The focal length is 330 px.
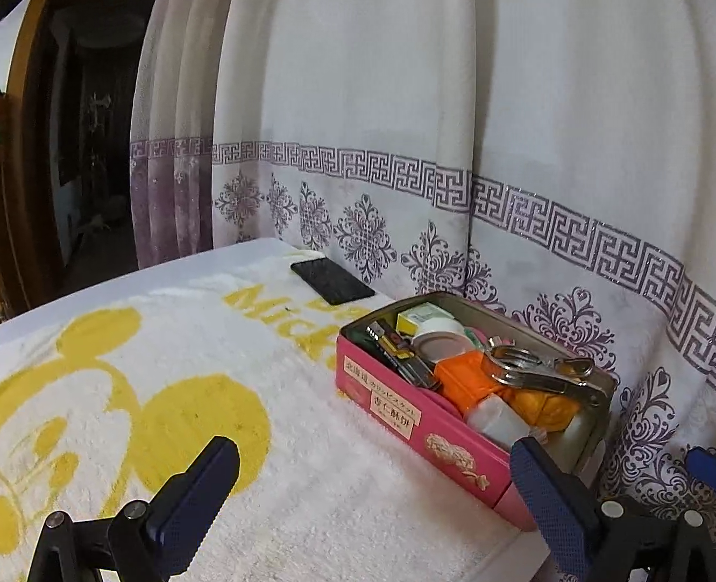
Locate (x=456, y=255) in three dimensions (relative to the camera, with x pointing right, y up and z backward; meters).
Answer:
(0.114, 0.043, -0.373)

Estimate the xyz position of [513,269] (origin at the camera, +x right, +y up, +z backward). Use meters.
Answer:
(0.169, 0.028, -0.334)

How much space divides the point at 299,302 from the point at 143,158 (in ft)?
2.102

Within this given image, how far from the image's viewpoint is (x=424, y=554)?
16.3cm

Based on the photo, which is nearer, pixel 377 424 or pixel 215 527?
pixel 215 527

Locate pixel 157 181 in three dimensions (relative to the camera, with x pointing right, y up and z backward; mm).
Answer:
(-504, 298, -696)

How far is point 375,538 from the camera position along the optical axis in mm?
176

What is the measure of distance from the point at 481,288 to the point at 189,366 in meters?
0.351

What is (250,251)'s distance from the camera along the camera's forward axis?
2.254ft

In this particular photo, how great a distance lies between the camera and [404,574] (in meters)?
0.150

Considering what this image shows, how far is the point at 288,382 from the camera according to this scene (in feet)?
1.048

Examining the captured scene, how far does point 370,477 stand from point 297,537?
7.5 centimetres

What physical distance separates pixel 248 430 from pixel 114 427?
14.6 centimetres

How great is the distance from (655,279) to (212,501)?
0.341 meters

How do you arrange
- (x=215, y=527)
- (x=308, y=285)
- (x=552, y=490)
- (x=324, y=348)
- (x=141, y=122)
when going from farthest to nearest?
(x=141, y=122), (x=308, y=285), (x=324, y=348), (x=215, y=527), (x=552, y=490)

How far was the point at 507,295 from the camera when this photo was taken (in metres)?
0.351

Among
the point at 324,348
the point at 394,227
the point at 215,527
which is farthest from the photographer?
the point at 394,227

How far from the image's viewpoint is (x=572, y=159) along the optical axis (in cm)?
24.7

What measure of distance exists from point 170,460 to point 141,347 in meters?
0.197

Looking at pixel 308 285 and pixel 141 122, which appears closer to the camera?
pixel 308 285

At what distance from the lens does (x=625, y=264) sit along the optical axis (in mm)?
225

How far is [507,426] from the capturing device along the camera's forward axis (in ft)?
0.683

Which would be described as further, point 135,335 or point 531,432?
point 135,335
